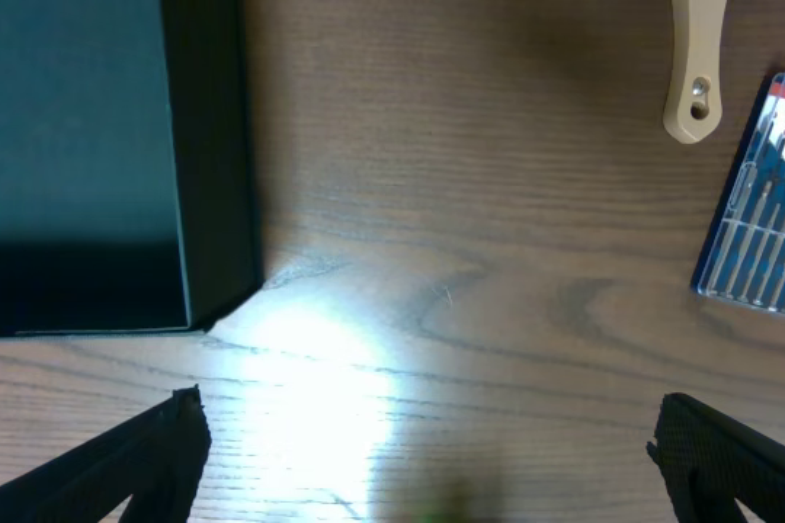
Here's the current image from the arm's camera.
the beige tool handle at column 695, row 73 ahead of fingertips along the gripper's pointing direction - 7.7 in
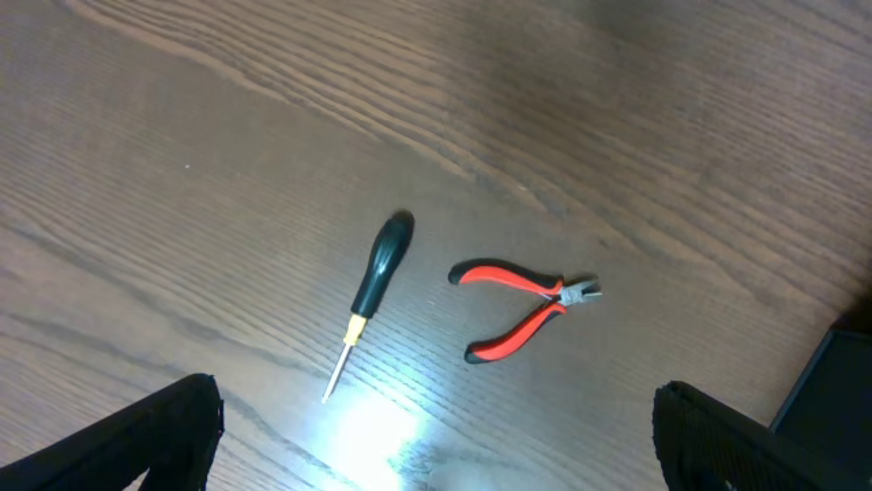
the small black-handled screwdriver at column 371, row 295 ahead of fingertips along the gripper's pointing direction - 8.2 in
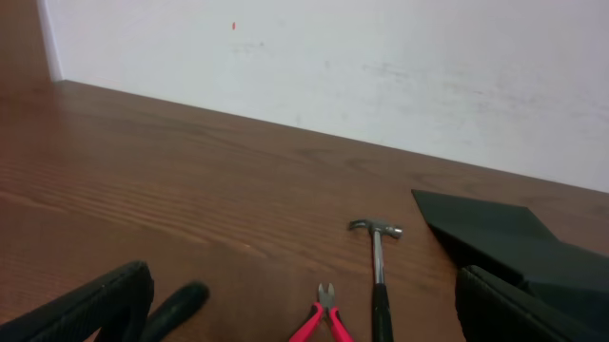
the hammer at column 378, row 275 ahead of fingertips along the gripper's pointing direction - 6.7 in
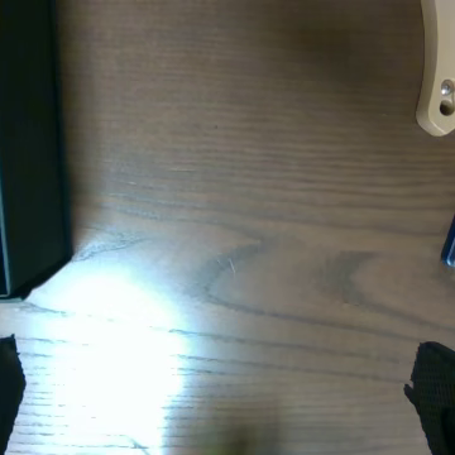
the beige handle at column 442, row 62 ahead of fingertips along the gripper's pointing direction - 7.8 in
